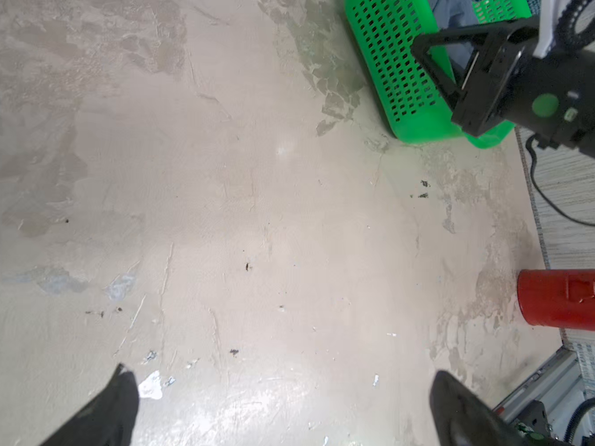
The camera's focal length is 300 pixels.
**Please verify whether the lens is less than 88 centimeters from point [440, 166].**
Yes.

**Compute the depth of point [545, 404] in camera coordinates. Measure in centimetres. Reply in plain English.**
Point [545, 404] appears at a camera distance of 53.1 centimeters.

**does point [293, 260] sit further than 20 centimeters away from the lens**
Yes.

